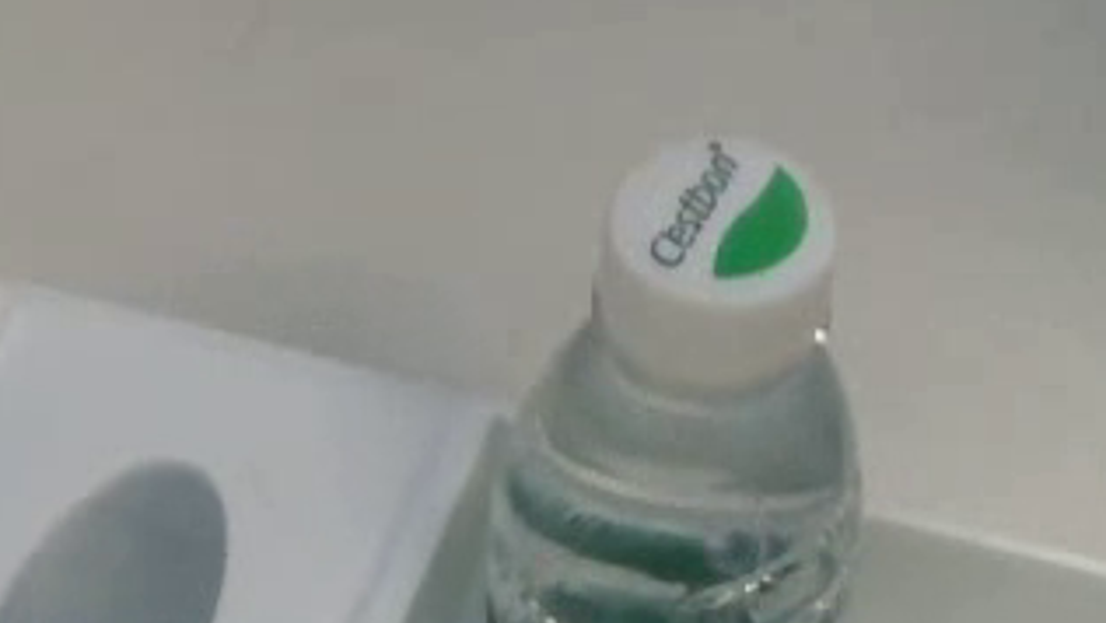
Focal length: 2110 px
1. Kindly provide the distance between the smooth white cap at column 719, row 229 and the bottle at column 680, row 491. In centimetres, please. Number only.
4.3
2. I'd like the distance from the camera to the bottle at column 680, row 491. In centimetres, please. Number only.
30.8
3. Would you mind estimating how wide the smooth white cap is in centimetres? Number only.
3.0
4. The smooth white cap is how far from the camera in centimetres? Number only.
28.2
